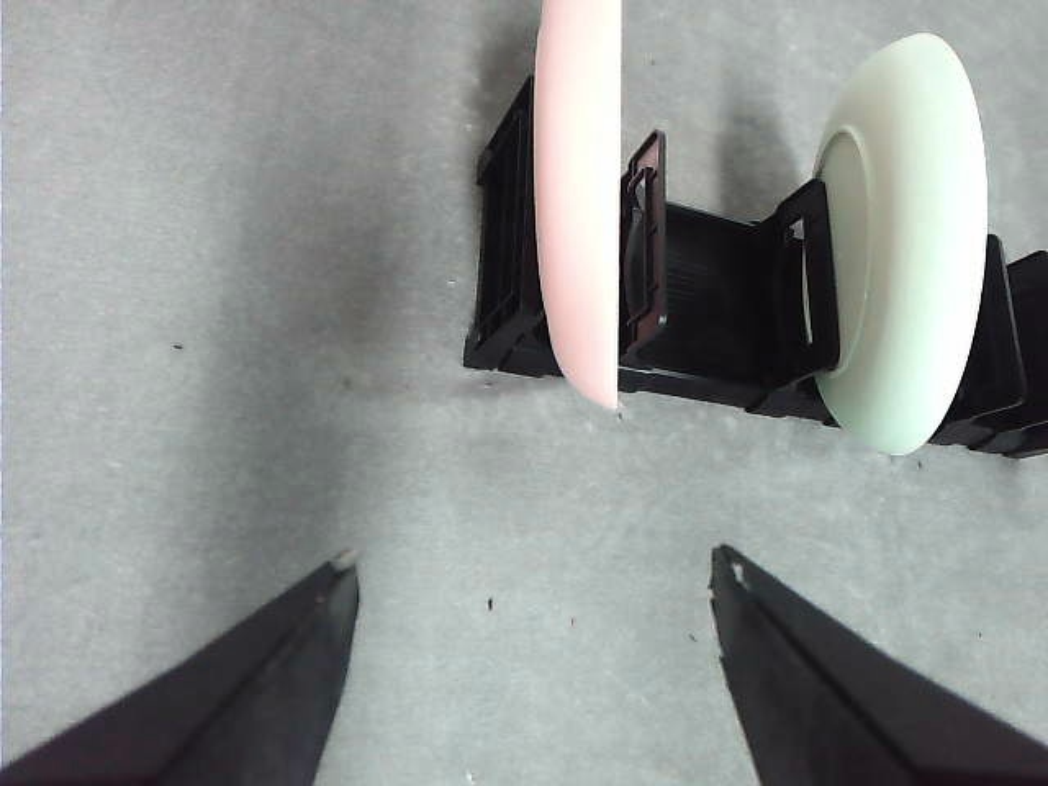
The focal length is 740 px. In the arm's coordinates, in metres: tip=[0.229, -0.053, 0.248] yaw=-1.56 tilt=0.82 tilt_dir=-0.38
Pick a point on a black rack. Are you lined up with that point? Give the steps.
Black rack: pixel (729, 302)
Going straight down, the gripper lands at: (341, 650)
Offset right in the image ≈ 0.205 m
Offset up in the image ≈ 0.197 m
Image right, in the arm's axes = (cos(yaw), sin(yaw)) = (cos(-1.56), sin(-1.56)) = (0.011, -1.000)
Image up, in the arm's axes = (-sin(yaw), cos(yaw)) = (1.000, 0.011)
Move = offset right × image right + offset up × image up = 0.205 × (0.011, -1.000) + 0.197 × (1.000, 0.011) = (0.199, -0.203) m
Target = tip + move = (0.229, -0.053) + (0.199, -0.203) = (0.428, -0.256) m
Distance to move = √(0.199² + (-0.203)²) = 0.284 m
Lined up (within 0.02 m)? 0.284 ≥ 0.02, so no
